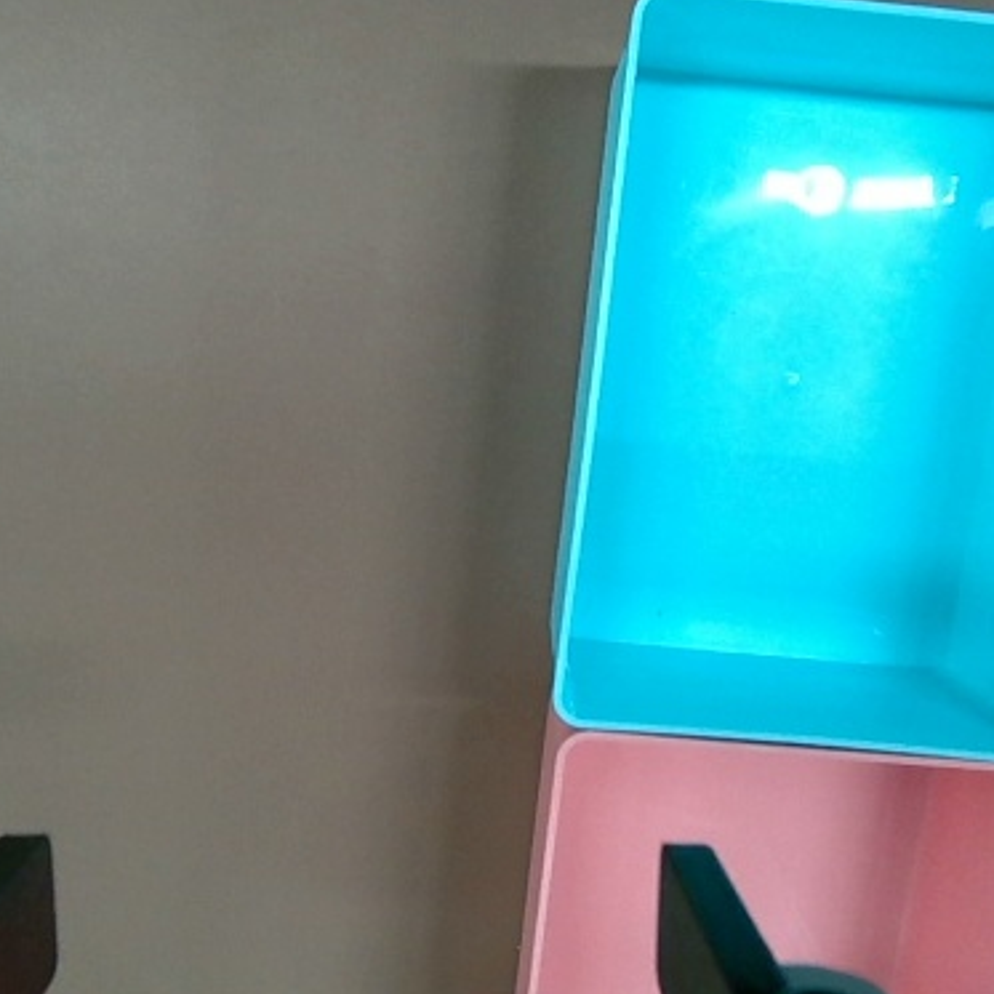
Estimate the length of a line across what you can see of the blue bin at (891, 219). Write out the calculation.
Physical size: about 32.3 cm
Edges: (837, 744), (919, 8)
Apparent size = sqrt((919 - 837)^2 + (744 - 8)^2) = 741 px
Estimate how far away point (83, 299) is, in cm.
53.4
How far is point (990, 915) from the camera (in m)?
0.526
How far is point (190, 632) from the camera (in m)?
0.566
